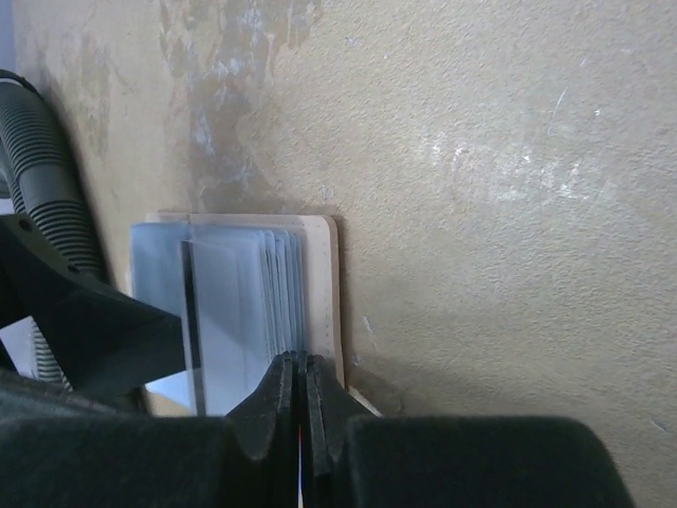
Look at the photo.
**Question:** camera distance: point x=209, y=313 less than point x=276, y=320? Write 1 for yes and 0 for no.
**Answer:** 0

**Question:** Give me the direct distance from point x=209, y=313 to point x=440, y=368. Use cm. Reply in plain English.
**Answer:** Just about 10.5 cm.

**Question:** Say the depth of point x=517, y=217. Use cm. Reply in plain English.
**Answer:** 10.3 cm from the camera.

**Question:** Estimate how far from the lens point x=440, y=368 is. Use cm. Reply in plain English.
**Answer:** The camera is 12.3 cm from point x=440, y=368.

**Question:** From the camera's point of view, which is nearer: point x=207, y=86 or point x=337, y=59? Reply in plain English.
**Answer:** Point x=337, y=59 is closer to the camera.

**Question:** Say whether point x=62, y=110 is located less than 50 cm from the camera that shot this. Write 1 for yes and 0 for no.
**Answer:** 1

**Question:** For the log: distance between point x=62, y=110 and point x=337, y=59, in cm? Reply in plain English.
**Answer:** 37.0 cm

